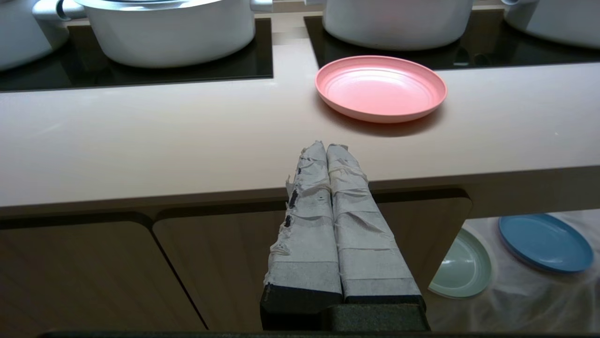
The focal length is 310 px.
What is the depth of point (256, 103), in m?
0.477
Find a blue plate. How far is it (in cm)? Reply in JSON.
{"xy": [542, 240], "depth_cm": 76.5}
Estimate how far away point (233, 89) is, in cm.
50.8
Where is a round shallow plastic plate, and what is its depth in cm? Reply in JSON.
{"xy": [463, 276], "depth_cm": 69.7}
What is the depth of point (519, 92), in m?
0.496
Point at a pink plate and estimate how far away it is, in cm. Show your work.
Pixel: (382, 89)
Opposite edges: (315, 83), (445, 96)
Size in pixels = sqrt((445 - 315)^2 + (96 - 83)^2) = 131 px
Actual size: about 19.3 cm
Distance from the camera = focal length * actual size / size in pixels = 310 * 19.3 / 131 = 45.7 cm
